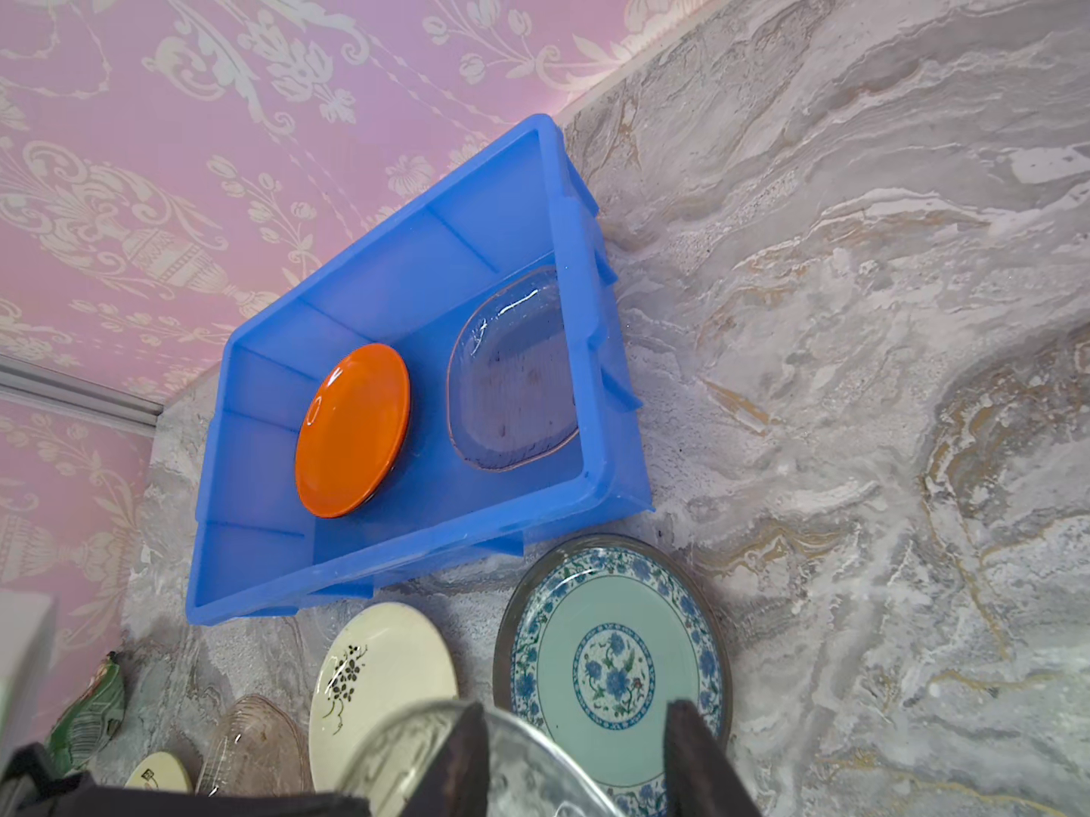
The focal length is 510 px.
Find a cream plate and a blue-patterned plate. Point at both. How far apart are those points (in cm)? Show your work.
Cream plate: pixel (385, 670), depth ~ 39.3 cm
Blue-patterned plate: pixel (607, 645), depth ~ 31.0 cm
Offset across the image ~ 17.3 cm
Depth offset = 39.3 - 31.0 = 8.3 cm
Distance = sqrt(offset across the image**2 + depth offset**2) = sqrt(17.3**2 + 8.3**2) = 19.2 cm
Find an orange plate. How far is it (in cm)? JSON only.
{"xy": [355, 422], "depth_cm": 46.8}
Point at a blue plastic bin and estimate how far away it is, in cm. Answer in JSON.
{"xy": [502, 220], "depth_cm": 38.4}
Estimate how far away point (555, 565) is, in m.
0.332
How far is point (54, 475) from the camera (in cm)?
69.2
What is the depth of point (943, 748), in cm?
22.3
